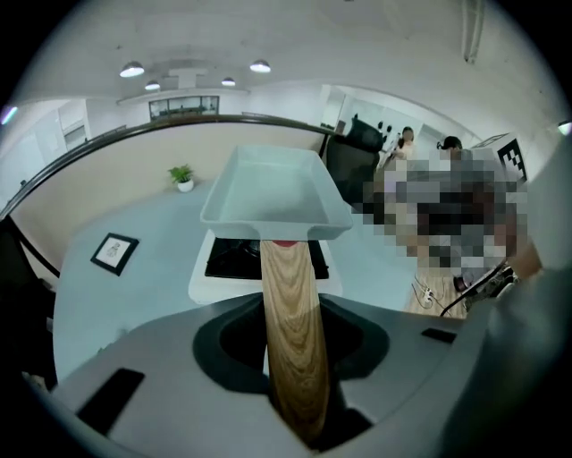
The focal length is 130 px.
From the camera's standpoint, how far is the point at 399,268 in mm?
390

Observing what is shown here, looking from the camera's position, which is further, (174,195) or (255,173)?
(174,195)

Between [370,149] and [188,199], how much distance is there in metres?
1.142

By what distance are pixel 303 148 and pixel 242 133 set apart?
1.334 feet

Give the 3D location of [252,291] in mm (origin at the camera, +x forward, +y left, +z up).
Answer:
(190, 54, -98)

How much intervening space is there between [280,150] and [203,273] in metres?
0.238

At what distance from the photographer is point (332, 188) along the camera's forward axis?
16.0 cm

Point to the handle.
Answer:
(291,321)

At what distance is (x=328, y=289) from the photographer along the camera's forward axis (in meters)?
0.219

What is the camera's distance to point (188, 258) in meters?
0.275

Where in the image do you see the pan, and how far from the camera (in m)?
(273, 191), 0.181 m

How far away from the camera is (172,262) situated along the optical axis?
25.4 centimetres

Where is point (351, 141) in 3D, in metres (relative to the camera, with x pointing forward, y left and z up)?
(0.750, -0.416, 0.559)

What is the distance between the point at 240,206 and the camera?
0.155 metres

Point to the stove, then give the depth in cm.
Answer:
(223,267), 20.6 cm

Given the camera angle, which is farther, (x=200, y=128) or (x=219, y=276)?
(x=200, y=128)

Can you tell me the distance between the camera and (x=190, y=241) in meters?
0.309

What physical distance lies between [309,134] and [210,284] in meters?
0.878

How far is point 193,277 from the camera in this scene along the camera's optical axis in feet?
0.595

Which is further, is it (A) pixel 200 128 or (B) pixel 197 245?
(A) pixel 200 128
